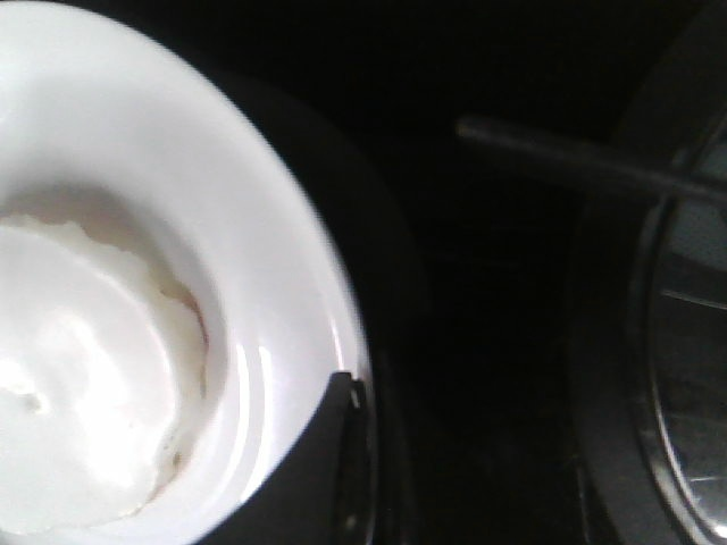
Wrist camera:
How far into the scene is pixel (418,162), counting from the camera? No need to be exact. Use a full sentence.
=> The range from the camera to pixel (418,162) is 13 cm.
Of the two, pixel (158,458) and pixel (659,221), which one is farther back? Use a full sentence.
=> Seen from the camera, of pixel (158,458) and pixel (659,221) the further one is pixel (158,458).
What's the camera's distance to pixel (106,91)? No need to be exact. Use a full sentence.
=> The depth at pixel (106,91) is 13 cm.
